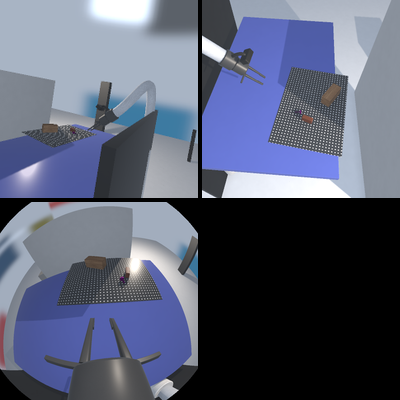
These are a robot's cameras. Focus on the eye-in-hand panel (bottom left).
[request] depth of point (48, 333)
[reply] About 23.1 cm
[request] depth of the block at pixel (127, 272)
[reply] About 28.8 cm
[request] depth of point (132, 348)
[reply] About 17.6 cm
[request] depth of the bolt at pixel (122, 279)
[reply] About 29.0 cm
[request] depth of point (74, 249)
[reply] About 55.4 cm
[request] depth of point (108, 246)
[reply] About 56.7 cm
